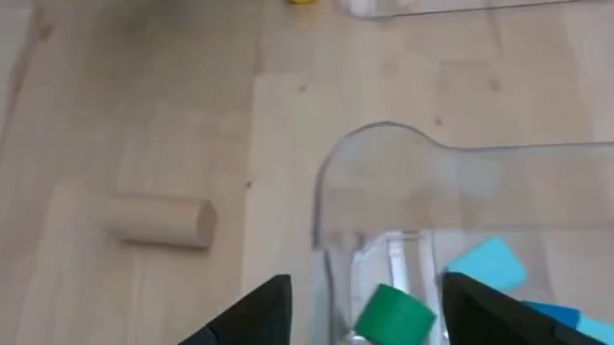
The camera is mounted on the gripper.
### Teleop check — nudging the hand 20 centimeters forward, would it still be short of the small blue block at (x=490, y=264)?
No.

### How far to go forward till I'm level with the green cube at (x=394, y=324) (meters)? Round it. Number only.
0.08

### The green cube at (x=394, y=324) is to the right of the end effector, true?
Yes.

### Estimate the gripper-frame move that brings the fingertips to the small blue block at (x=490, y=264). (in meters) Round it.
right: 0.08, then down: 0.04, then forward: 0.10

